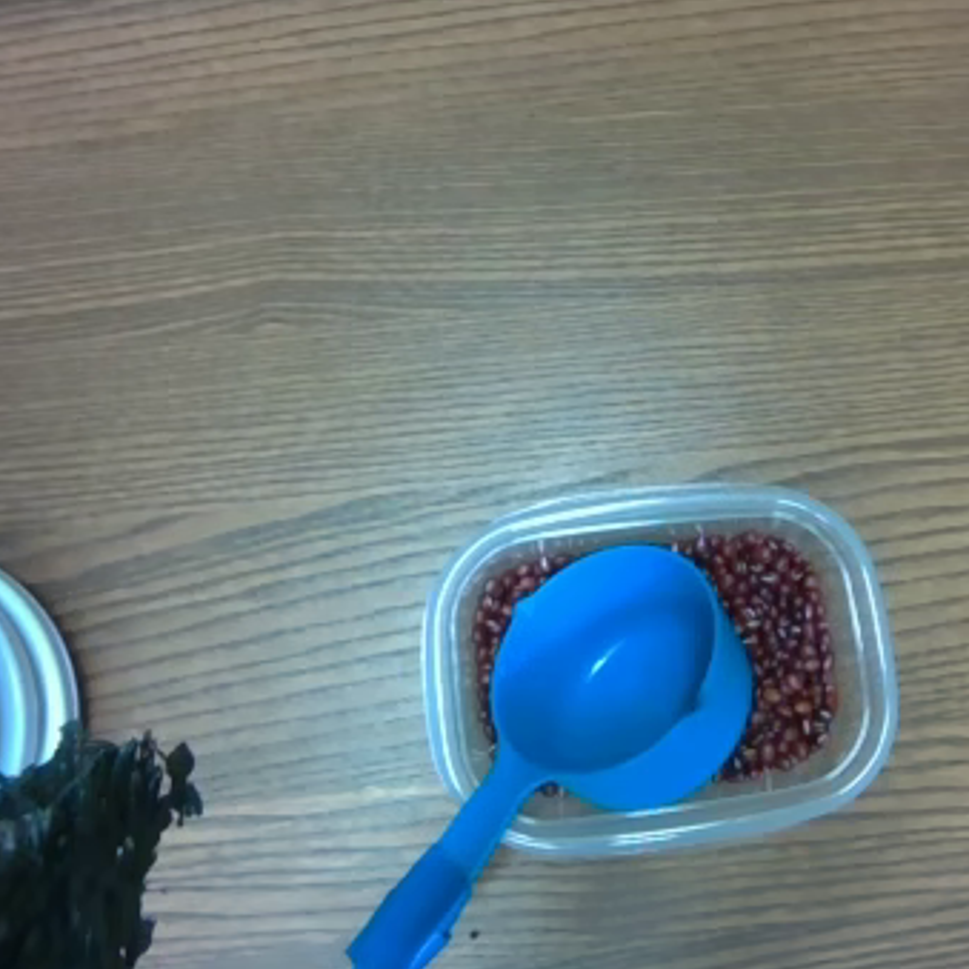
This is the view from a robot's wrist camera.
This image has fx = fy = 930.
Check whether the bowl at x=578, y=524 sits less than 30cm away from the jaw tips.
A. Yes B. No
A.
How far in front of the end effector tip, along its axis, is the small blue scoop at x=621, y=676?
A. 42cm B. 26cm C. 16cm
C.
